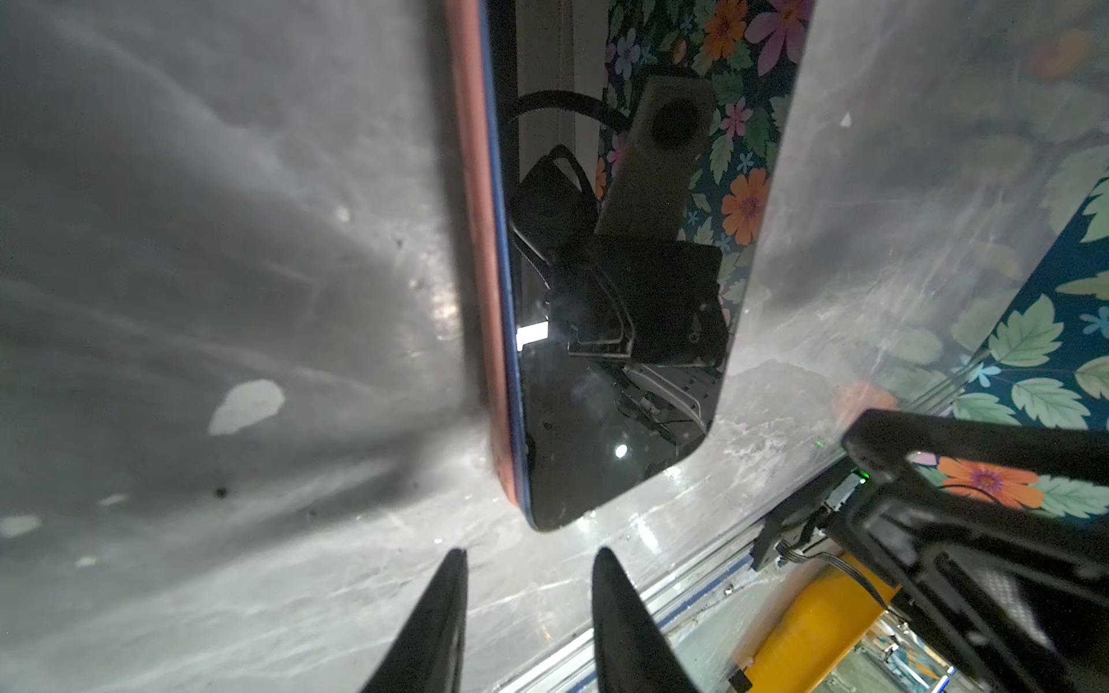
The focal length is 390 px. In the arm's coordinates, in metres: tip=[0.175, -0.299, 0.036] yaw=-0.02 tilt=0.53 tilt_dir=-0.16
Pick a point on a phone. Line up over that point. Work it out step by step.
Phone: at (602, 313)
Where the gripper would land: (480, 487)
Gap right in the picture ≈ 0.025 m
Gap up in the picture ≈ 0.055 m
Picture right, in the arm's axes = (cos(yaw), sin(yaw)) = (cos(-0.02), sin(-0.02)) = (1.000, -0.020)
Picture up, in the arm's axes = (-sin(yaw), cos(yaw)) = (0.020, 1.000)
Move = gap right * picture right + gap up * picture up = 0.025 * (1.000, -0.020) + 0.055 * (0.020, 1.000) = (0.026, 0.054) m
Target = tip + move = (0.175, -0.299) + (0.026, 0.054) = (0.201, -0.245) m
Distance to move = sqrt(0.026^2 + 0.054^2) = 0.060 m
Already lined up (within 0.02 m)? 0.060 >= 0.02, so no
